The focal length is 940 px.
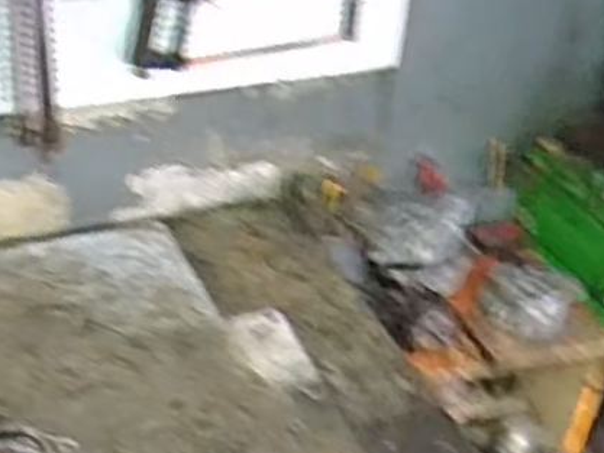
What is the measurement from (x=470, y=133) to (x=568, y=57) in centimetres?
24.4

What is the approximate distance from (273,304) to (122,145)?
403 millimetres

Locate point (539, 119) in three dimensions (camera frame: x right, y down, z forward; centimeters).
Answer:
(48.9, -22.1, 197.5)

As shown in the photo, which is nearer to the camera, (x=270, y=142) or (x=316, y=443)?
(x=316, y=443)

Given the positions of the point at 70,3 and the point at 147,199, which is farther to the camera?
the point at 147,199

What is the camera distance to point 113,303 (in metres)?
1.50

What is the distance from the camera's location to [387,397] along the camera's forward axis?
1358 mm

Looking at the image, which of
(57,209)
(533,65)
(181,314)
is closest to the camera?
(181,314)

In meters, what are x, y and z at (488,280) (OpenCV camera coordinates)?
(0.328, 0.095, 1.674)

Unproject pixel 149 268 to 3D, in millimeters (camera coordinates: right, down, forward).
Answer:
(-259, 71, 1589)

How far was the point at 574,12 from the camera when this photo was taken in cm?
185.2

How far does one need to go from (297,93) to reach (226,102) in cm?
14.1

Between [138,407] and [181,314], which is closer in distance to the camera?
[138,407]

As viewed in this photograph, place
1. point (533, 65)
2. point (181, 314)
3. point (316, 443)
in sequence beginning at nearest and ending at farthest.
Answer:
point (316, 443), point (181, 314), point (533, 65)

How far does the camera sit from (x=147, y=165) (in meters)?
1.70

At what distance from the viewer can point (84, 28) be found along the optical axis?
1.39m

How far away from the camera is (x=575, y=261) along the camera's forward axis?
1899mm

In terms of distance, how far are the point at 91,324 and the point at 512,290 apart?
727mm

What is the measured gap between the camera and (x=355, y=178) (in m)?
1.88

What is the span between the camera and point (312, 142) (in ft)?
5.97

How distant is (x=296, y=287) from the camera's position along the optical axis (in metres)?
1.58

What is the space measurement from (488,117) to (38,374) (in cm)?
103.9

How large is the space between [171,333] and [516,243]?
84.0 cm
